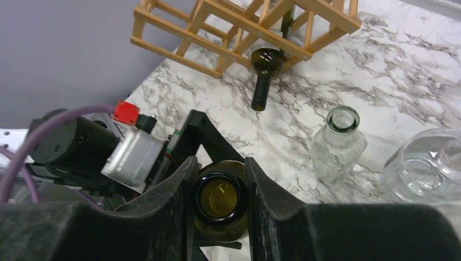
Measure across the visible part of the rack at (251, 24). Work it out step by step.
Physical size ≈ 43.7 cm
Edges: (130, 39), (337, 39)
Size in pixels = 337 − 130 = 207 px
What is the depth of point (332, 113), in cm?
23.5
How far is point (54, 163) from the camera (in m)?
0.220
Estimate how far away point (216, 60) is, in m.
0.652
